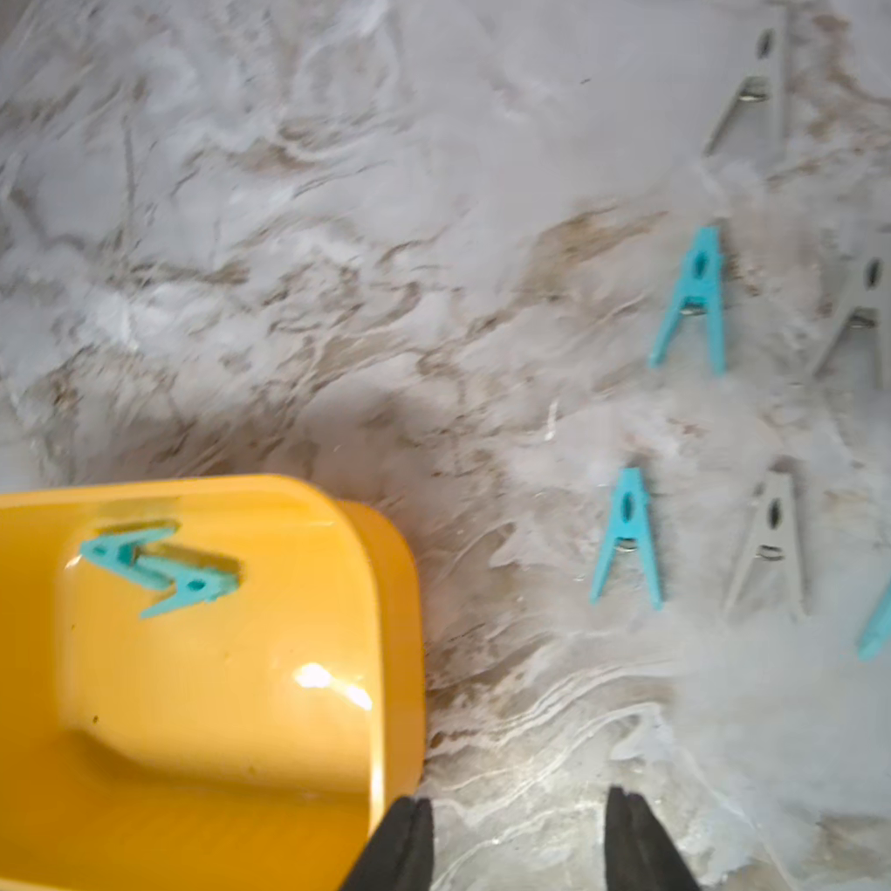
Q: sideways move needed to align with the yellow box at (162, 768)?
A. right by 19.4 cm
B. left by 19.4 cm
A: B
Q: Compute the distance along the gripper's forward axis from the finger tips to the yellow box at (162, 768).
A. 42.1 cm
B. 15.7 cm
C. 9.5 cm
D. 25.7 cm
A: B
Q: How far is the pale grey clothespin at (762, 85) beyond where the jaws currently end, along the gripper axis?
A. 51.3 cm
B. 22.0 cm
C. 33.6 cm
D. 78.2 cm
A: B
Q: Operator question: is the pale grey clothespin at (762, 85) to the gripper's left in this view?
A. Yes
B. No
A: B
